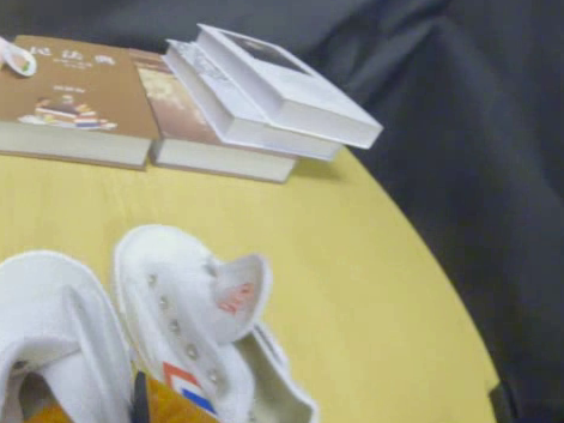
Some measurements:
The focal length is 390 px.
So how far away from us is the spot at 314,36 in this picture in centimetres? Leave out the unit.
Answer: 81.1
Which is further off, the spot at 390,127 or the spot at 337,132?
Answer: spot at 390,127
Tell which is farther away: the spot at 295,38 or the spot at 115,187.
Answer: spot at 295,38
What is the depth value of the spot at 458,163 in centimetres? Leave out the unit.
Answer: 92.4
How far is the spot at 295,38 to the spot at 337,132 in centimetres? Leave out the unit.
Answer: 47.6
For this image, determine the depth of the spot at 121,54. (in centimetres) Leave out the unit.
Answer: 48.7
